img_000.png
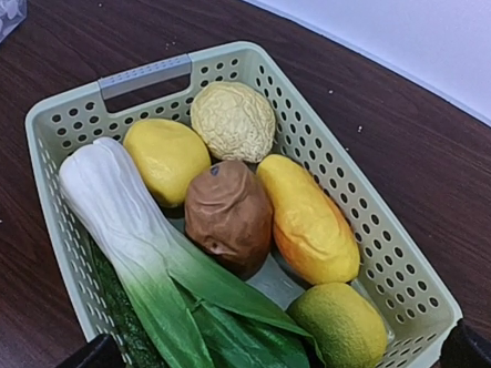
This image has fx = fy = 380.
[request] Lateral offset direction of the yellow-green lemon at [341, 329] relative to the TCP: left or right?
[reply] right
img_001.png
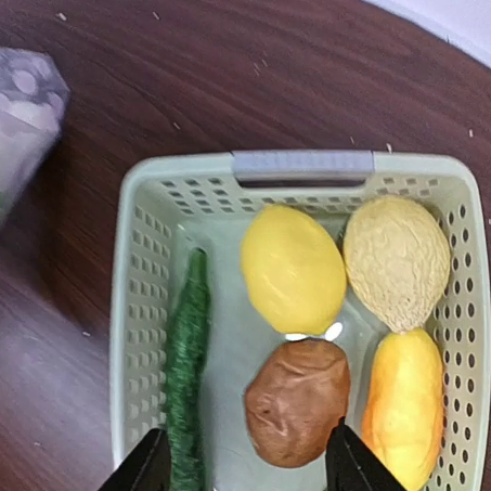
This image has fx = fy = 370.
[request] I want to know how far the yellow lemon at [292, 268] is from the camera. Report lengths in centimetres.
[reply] roughly 21.4 cm
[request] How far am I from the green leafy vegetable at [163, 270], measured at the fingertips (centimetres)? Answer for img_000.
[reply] roughly 13.6 cm
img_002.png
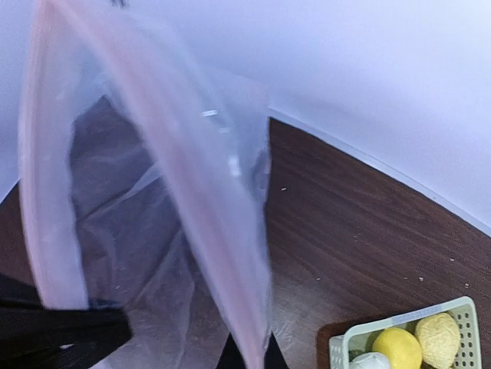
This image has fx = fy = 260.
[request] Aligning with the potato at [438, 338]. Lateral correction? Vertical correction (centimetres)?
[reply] right by 24.8 cm, down by 19.5 cm
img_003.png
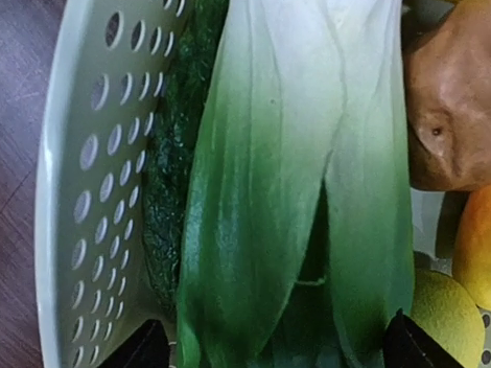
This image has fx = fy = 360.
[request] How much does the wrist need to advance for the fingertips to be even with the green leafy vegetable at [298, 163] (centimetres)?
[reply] roughly 0.6 cm
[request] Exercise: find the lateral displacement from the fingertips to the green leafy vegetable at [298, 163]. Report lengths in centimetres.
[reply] right by 0.4 cm
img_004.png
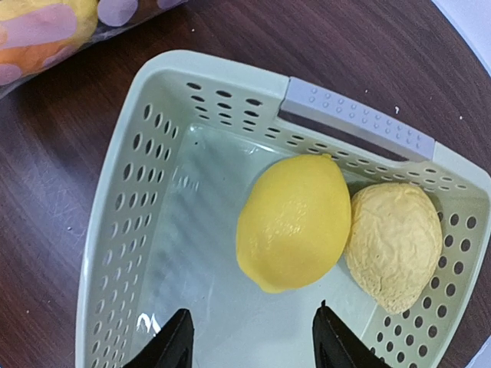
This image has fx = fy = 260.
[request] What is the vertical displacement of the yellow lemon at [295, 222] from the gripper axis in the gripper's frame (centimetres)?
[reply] up by 1.7 cm
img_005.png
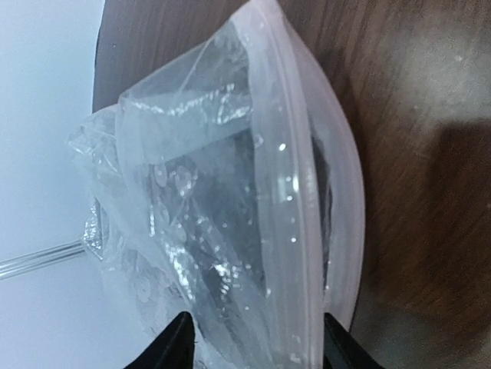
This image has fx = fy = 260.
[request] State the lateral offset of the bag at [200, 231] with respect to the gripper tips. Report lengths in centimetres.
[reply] left by 3.4 cm
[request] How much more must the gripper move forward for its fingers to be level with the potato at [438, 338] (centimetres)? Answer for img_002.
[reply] roughly 7.2 cm
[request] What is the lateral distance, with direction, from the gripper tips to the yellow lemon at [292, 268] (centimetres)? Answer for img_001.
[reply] right by 2.7 cm
